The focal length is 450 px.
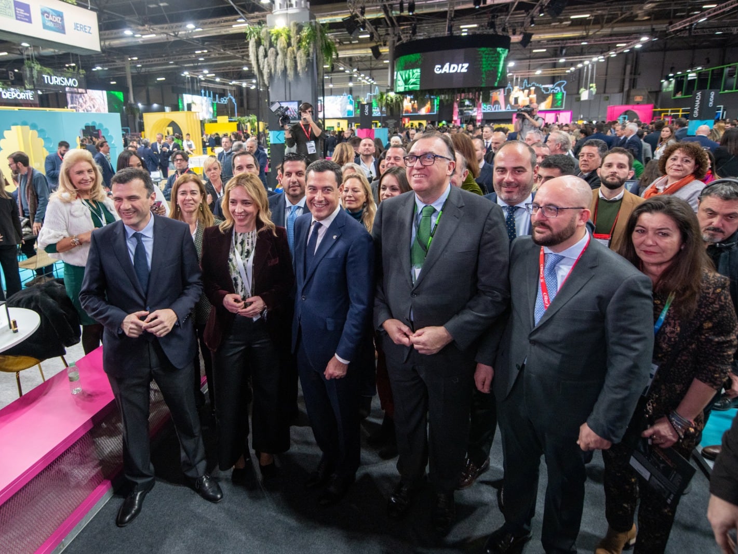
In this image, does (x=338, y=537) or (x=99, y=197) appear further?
(x=99, y=197)

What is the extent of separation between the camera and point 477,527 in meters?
2.29

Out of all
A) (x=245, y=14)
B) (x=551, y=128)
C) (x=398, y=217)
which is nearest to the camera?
(x=398, y=217)

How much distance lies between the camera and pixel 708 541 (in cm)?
218

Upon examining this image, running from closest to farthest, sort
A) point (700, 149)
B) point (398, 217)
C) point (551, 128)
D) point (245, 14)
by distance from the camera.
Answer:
point (398, 217), point (700, 149), point (551, 128), point (245, 14)

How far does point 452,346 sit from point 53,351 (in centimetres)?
263

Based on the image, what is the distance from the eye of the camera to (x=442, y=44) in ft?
39.0

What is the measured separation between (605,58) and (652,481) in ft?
84.3

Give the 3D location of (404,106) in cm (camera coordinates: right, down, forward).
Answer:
(162, -776, 2058)

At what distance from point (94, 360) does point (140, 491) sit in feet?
3.38

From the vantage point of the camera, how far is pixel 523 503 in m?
2.03

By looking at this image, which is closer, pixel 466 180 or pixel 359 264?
pixel 359 264

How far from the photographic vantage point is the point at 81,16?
7.66 m

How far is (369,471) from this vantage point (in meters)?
2.72

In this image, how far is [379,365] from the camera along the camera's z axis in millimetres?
2933

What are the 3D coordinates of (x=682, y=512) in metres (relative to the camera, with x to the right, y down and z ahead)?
(1.65, 1.24, 2.36)

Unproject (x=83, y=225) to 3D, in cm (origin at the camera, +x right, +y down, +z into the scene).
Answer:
(-186, -34, 296)

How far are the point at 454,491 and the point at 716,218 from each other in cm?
189

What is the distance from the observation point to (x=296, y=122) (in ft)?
18.4

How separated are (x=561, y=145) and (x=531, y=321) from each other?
3.61m

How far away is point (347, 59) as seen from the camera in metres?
24.8

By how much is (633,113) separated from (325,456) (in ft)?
65.2

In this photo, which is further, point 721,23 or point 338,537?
point 721,23
